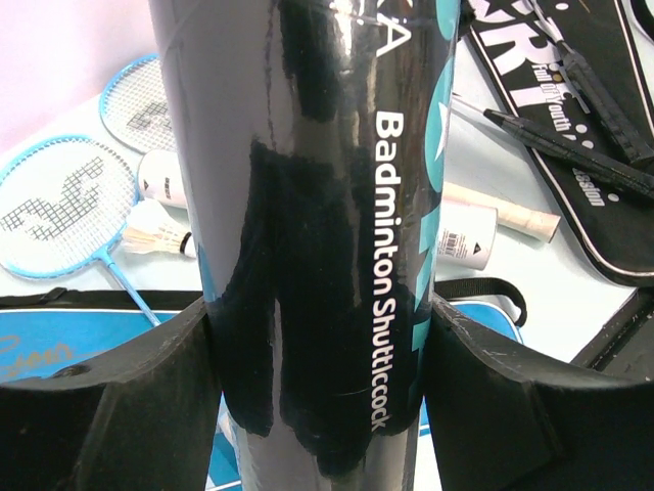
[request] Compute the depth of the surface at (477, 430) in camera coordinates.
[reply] 83 millimeters
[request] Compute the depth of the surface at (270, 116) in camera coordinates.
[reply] 74 millimeters
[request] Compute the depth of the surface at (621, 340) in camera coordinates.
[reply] 379 millimeters
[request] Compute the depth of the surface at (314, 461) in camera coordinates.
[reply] 104 millimeters
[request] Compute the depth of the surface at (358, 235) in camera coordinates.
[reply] 83 millimeters
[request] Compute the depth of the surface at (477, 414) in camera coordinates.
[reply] 83 millimeters
